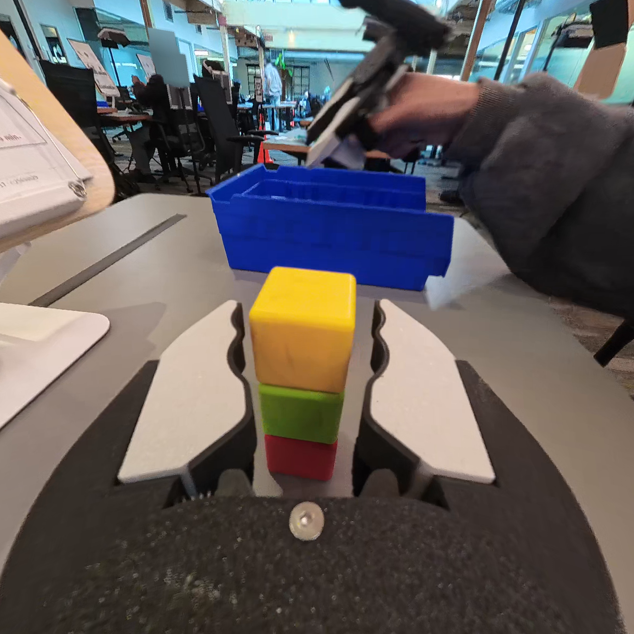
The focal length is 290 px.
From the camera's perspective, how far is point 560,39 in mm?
1999

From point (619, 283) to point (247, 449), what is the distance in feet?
1.40

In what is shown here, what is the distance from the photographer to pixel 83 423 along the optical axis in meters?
0.20

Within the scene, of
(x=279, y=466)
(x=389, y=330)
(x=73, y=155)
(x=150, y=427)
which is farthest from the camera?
(x=73, y=155)

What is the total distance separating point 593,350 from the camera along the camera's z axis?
1.41m

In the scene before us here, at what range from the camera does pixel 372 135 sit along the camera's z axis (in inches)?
13.01

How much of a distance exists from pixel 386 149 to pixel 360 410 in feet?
1.05

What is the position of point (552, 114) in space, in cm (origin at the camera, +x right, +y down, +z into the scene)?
(23.1, -19.8, 28.9)

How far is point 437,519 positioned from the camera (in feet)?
0.16

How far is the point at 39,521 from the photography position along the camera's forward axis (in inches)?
1.99

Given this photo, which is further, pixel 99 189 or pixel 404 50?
pixel 404 50

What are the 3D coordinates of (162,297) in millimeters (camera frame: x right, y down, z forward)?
(-184, -22, 335)

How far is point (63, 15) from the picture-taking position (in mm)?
4949

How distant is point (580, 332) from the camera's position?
1530 mm

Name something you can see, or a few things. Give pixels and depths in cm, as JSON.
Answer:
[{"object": "blue bin", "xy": [324, 233], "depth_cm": 34.1}, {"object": "grey table", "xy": [506, 344], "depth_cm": 30.0}, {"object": "red cube", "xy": [300, 457], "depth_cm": 16.0}, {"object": "yellow cube", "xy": [302, 329], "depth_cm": 10.8}, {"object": "green cube", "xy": [301, 413], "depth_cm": 13.5}]

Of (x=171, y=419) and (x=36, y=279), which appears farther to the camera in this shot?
(x=36, y=279)

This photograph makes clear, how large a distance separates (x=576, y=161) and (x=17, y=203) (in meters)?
0.47

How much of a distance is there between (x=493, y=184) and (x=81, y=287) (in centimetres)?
50.0
